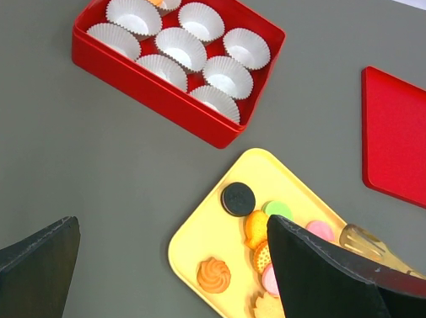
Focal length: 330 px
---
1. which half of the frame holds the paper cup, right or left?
left
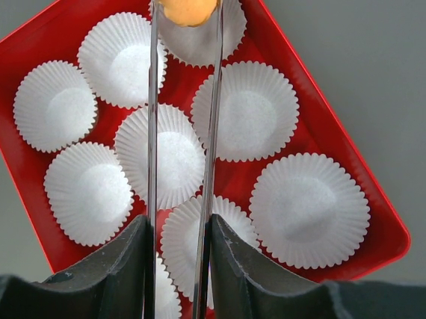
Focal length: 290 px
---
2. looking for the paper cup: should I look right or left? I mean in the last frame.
right
